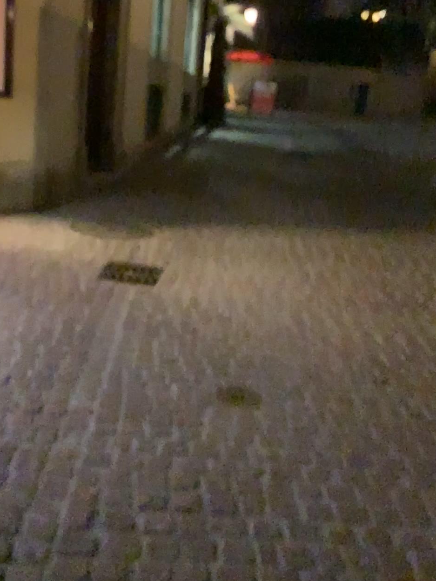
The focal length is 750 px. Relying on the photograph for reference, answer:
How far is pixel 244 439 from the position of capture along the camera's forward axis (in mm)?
2800

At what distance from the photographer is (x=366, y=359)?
3.72 metres

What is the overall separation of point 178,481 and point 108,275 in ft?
8.03

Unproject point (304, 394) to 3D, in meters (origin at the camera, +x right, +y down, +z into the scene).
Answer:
(0.36, 0.44, 3.25)

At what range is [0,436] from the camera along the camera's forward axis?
8.61 feet

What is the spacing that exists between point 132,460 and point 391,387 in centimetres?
134

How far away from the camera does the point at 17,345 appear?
11.4ft

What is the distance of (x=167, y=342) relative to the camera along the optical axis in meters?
3.75

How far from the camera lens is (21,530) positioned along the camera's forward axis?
2.15 m

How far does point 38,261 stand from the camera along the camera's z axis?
486 cm

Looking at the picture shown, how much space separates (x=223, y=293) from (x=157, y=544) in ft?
8.43

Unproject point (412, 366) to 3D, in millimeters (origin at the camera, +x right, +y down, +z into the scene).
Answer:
(919, 358, 3662)

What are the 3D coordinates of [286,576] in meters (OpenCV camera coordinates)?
(0.18, 0.76, 2.07)

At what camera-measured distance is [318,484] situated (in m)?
2.54

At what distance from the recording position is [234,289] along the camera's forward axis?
470 centimetres
